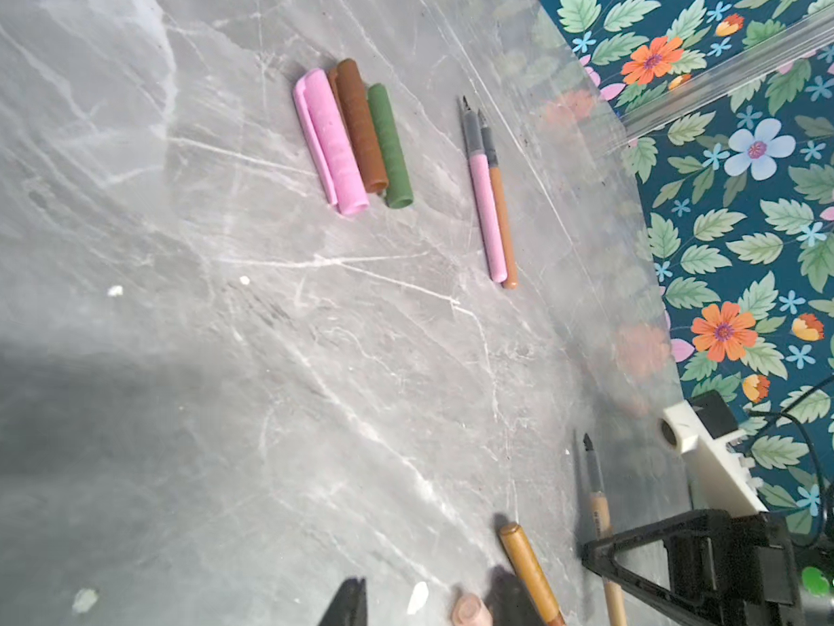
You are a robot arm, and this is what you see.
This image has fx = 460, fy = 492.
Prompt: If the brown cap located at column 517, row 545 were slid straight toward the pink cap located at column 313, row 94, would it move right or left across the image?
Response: left

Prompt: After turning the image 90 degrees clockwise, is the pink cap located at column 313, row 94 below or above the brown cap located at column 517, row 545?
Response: above

